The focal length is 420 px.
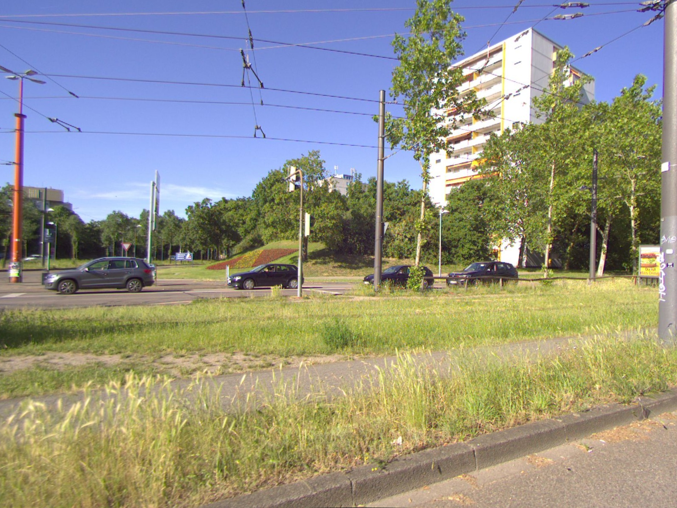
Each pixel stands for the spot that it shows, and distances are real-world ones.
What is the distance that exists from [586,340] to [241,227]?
64.8 meters

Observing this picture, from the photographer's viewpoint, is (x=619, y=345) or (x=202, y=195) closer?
(x=619, y=345)

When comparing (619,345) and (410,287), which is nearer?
(619,345)

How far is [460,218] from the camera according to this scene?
51.1 meters

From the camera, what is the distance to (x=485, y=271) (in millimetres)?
19559

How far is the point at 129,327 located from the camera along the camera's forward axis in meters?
7.80

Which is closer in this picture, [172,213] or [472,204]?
[472,204]

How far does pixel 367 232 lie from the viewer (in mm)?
48279

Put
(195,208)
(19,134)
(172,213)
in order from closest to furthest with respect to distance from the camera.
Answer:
(19,134) → (195,208) → (172,213)

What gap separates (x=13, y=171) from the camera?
2720cm

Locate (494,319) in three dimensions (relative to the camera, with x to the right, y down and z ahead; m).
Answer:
(2.94, 1.18, 7.68)

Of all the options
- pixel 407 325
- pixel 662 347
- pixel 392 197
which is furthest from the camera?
pixel 392 197

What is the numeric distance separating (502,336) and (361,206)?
40.0m

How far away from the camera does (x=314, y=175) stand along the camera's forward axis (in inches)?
1697

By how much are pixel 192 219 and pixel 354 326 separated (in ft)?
173

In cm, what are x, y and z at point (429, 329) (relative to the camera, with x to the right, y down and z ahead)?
(163, 129, 735)

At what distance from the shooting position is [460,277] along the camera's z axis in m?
22.8

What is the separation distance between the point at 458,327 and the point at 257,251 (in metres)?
45.6

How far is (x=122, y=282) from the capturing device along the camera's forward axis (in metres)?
20.3

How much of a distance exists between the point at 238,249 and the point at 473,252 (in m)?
31.7

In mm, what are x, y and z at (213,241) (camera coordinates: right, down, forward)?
(-18321, -1754, 62480)

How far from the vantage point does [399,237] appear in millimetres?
48714

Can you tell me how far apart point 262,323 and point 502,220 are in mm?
45850
